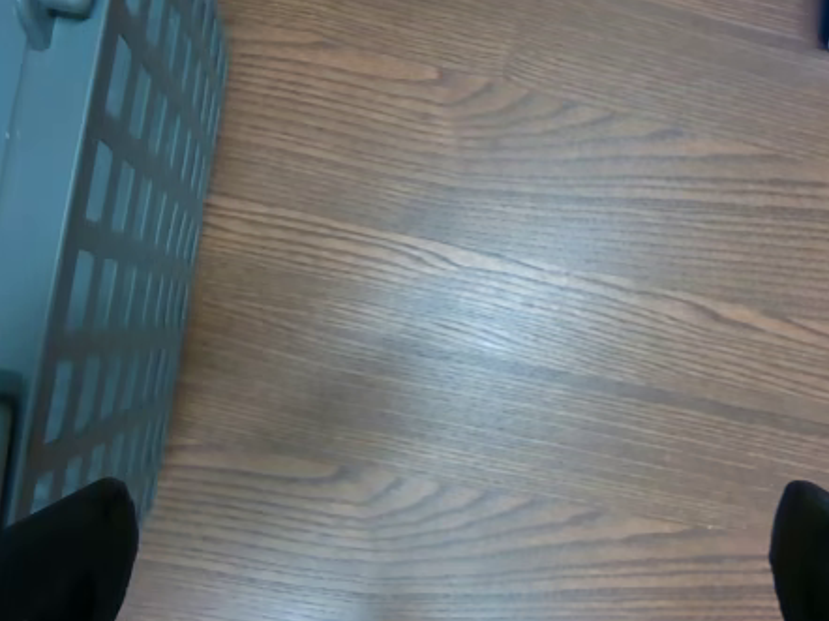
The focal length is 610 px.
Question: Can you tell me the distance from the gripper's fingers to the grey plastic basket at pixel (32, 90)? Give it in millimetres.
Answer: 167 mm

